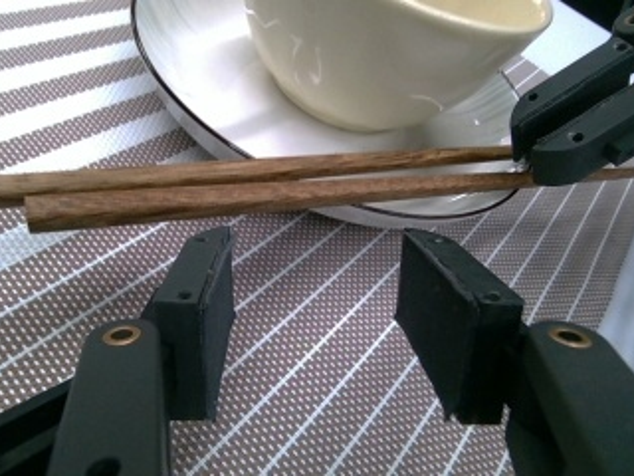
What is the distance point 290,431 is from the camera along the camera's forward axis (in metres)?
0.119

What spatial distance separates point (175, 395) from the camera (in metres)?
0.071

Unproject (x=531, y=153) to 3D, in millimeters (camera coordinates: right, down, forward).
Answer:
(68, -27, 143)

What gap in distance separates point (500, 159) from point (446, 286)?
11.0cm

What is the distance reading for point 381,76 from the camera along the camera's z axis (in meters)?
0.149

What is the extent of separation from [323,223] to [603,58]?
103 mm

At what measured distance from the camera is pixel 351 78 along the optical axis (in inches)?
6.00

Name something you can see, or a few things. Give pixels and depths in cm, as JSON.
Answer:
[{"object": "striped placemat", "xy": [8, 98], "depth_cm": 14.6}, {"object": "white plate", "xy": [187, 80], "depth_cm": 17.0}]

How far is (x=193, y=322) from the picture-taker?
70 mm

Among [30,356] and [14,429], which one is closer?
[14,429]

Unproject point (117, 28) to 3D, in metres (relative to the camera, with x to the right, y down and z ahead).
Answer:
(-0.092, -0.096, 0.190)

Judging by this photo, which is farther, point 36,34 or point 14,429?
point 36,34

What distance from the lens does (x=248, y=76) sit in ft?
0.626

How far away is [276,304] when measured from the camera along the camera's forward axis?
0.139 meters

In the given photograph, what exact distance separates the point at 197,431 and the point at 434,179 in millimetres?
96

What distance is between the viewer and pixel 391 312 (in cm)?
15.5

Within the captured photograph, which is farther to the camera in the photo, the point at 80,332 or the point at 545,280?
the point at 545,280

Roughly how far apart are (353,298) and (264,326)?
0.035m
